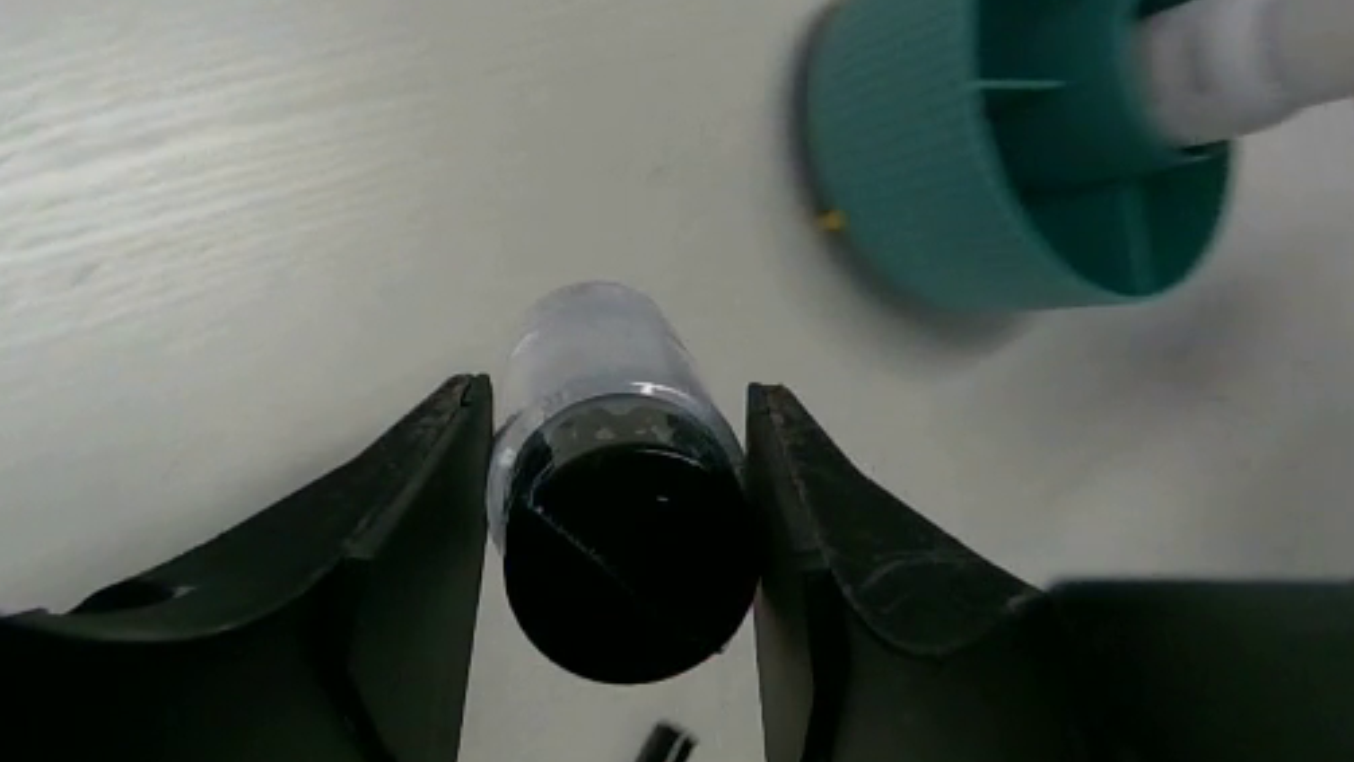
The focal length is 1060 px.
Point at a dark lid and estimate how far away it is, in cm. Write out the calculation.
Location: (633, 556)
Edge pixels: (631, 399), (631, 682)
Size in pixels = 682 - 399 = 283 px
True size ~ 3.1 cm
Distance from the camera = focal length * true size / size in pixels = 1060 * 3.1 / 283 = 11.6 cm
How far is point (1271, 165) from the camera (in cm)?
61.3
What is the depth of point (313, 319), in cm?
30.9
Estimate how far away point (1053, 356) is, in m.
0.486
